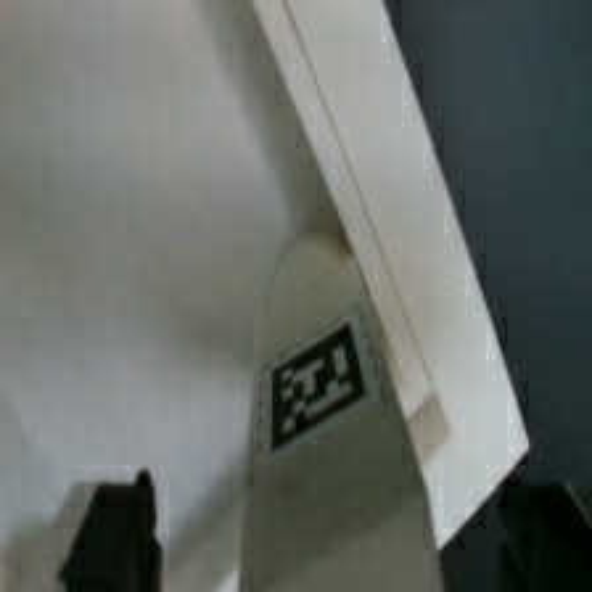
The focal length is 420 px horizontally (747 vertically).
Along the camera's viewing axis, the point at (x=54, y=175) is 14.1 centimetres out.
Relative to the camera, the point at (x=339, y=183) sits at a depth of 11.6 centimetres.
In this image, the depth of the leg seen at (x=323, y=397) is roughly 8.9 centimetres.
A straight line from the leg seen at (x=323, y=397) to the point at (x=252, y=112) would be 7.0 centimetres long.
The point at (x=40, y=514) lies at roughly 16.3 centimetres from the camera.
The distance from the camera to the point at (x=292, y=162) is 14.1 centimetres.
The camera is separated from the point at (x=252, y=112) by 13.8 centimetres.
